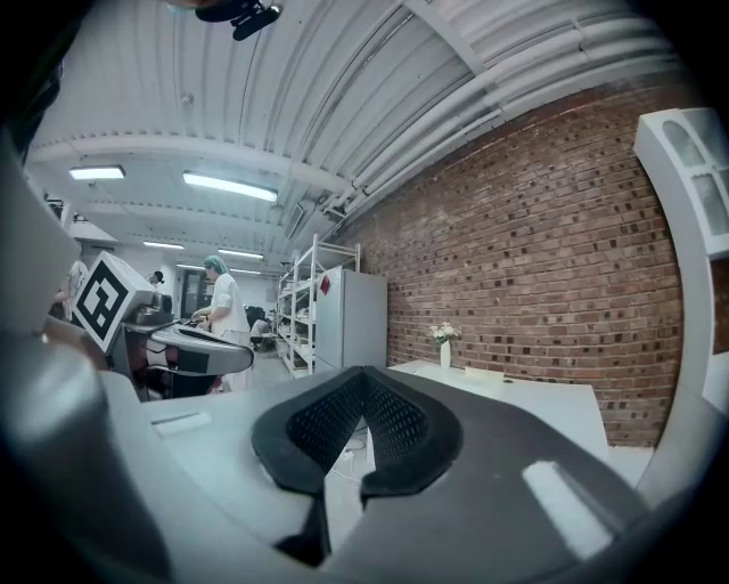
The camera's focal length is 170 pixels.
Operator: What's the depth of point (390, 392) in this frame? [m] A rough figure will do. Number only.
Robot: 0.07
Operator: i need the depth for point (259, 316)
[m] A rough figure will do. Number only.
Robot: 4.11
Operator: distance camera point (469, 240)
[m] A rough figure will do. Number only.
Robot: 1.10
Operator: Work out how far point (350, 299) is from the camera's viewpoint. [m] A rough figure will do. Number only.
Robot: 1.41
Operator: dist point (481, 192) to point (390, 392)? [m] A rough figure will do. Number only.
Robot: 1.47
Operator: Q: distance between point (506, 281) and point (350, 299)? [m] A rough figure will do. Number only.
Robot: 1.13
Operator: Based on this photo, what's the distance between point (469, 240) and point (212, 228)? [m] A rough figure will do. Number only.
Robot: 4.77
